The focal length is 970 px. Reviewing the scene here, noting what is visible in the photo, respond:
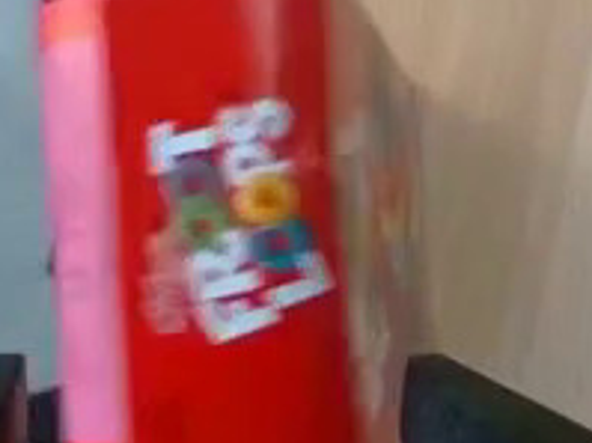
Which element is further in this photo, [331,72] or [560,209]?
[560,209]

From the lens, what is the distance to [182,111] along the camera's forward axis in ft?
0.392

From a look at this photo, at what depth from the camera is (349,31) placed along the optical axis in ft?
0.448

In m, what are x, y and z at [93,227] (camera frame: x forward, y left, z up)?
(0.121, 0.026, -0.001)

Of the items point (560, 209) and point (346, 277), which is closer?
point (346, 277)

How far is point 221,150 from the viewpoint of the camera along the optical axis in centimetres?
11.9

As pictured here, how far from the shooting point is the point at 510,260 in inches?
9.13

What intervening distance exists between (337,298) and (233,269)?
1.3cm

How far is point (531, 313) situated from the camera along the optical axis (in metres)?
0.230

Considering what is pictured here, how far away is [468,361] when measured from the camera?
233 mm

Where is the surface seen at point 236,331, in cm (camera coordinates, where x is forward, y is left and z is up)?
(11.7, 0.8, -1.3)

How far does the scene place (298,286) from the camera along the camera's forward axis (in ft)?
0.386

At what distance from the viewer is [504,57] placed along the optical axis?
0.768 ft

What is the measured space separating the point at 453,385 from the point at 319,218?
0.028m

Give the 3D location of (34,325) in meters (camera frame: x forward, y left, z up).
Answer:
(1.357, 0.380, -0.151)

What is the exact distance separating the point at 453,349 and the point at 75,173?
0.437 feet

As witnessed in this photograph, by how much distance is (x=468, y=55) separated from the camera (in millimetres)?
235
